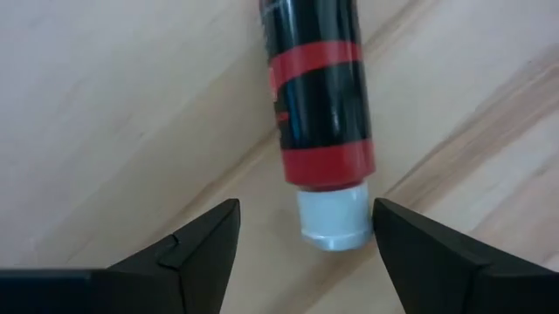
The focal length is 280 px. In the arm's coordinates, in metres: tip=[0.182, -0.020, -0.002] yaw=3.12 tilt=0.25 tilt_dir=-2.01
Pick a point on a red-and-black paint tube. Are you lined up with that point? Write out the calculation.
Red-and-black paint tube: pixel (319, 96)
Going straight down, the gripper lands at: (308, 208)
Offset right in the picture ≈ 0.001 m
Offset up in the picture ≈ 0.042 m
Picture right, in the arm's axes = (cos(yaw), sin(yaw)) = (cos(3.12), sin(3.12)) = (-1.000, 0.022)
Picture up, in the arm's axes = (-sin(yaw), cos(yaw)) = (-0.022, -1.000)
Move = offset right × picture right + offset up × picture up = 0.001 × (-1.000, 0.022) + 0.042 × (-0.022, -1.000) = (-0.002, -0.042) m
Goal = tip + move = (0.182, -0.020) + (-0.002, -0.042) = (0.180, -0.062) m
Length of the move = √((-0.002)² + (-0.042)²) = 0.042 m
Lined up (within 0.02 m)? 0.042 ≥ 0.02, so no
